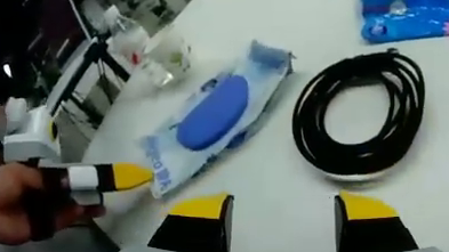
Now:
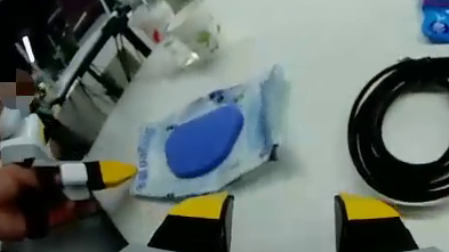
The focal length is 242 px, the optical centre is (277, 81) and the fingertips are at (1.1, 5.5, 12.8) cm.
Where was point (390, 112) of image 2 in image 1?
[331, 105]
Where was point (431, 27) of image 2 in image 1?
[370, 31]
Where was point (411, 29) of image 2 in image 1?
[353, 34]
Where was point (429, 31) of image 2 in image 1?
[368, 34]
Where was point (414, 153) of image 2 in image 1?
[351, 136]
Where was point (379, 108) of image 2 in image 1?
[320, 104]
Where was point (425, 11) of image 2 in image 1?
[365, 18]
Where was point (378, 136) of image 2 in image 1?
[321, 126]
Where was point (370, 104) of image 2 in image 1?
[311, 102]
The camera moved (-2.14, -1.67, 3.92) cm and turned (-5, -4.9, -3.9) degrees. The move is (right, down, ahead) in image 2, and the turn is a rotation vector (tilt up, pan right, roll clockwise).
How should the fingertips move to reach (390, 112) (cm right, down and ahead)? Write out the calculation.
Match in image 1: (331, 105)
Lens distortion: too large to triangulate
Depth by eye ≈ 17.4 cm
Right of the camera ≈ 8.8 cm
Down from the camera ≈ 2.4 cm
From the fingertips = (right, down, depth) − fingertips = (8.8, 2.4, 17.4) − (1.1, 5.5, 12.8) = (7.7, -3.1, 4.6) cm
Is that point where the fingertips would close? no
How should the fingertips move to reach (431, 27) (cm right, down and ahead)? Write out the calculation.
Match in image 1: (370, 31)
Lens distortion: too large to triangulate
Depth by eye ≈ 19.5 cm
Right of the camera ≈ 14.8 cm
Down from the camera ≈ -5.1 cm
From the fingertips = (right, down, depth) − fingertips = (14.8, -5.1, 19.5) − (1.1, 5.5, 12.8) = (13.7, -10.6, 6.7) cm
Is that point where the fingertips would close? no
